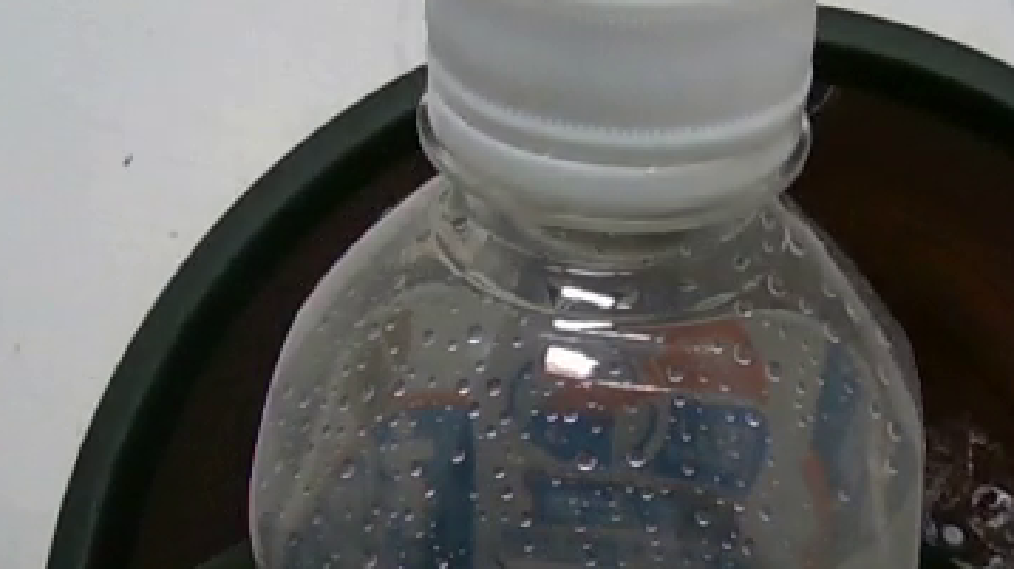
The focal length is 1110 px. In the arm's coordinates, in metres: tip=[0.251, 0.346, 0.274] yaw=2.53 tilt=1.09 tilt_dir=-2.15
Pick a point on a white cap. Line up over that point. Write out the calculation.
White cap: pixel (621, 1)
Going straight down, the gripper lands at: (596, 516)
Error right in the picture ≈ 0.010 m
Error up in the picture ≈ 0.031 m
Picture right, in the arm's axes = (cos(yaw), sin(yaw)) = (cos(2.53), sin(2.53)) = (-0.819, 0.574)
Picture up, in the arm's axes = (-sin(yaw), cos(yaw)) = (-0.574, -0.819)
Move = error right * picture right + error up * picture up = 0.010 * (-0.819, 0.574) + 0.031 * (-0.574, -0.819) = (-0.026, -0.020) m
New position = tip + move = (0.251, 0.346) + (-0.026, -0.020) = (0.225, 0.326) m
Distance to move = sqrt((-0.026)^2 + (-0.020)^2) = 0.033 m
Lined up before the move (within 0.02 m)? 0.033 >= 0.02, so no
